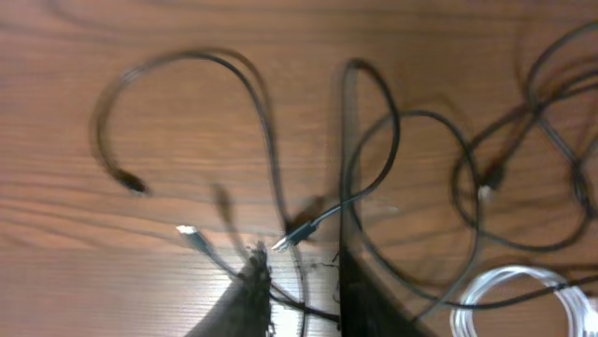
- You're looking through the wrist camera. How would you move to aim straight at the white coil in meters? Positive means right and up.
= (0.23, -0.13)
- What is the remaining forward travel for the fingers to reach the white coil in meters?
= 0.11
